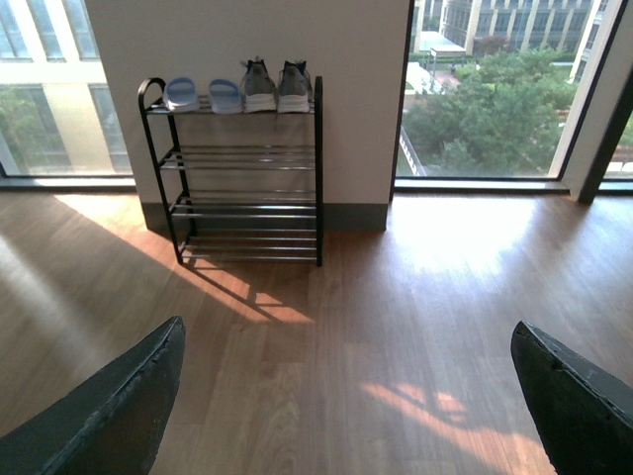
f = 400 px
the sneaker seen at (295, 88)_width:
87 mm
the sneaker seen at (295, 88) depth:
1068 mm
